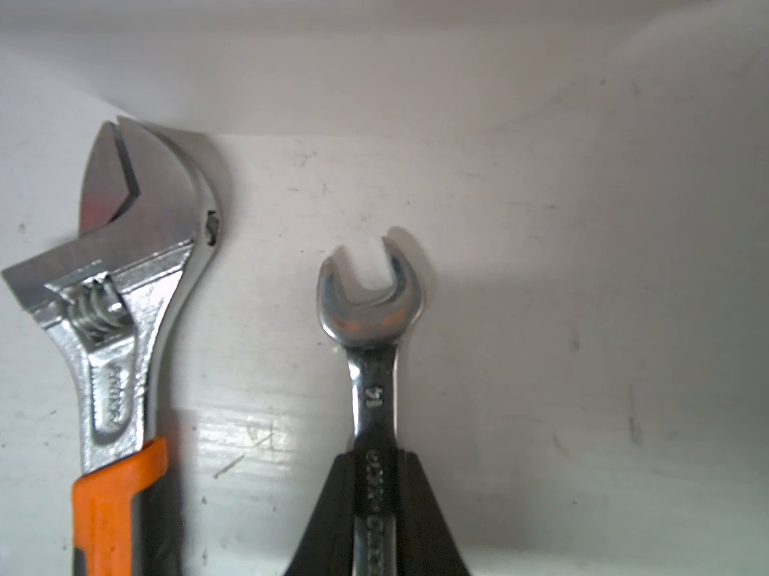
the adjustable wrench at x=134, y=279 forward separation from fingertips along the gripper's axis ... 1.2 cm
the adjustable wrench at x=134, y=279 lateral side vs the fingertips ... Left
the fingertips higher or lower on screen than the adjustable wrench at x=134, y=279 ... Lower
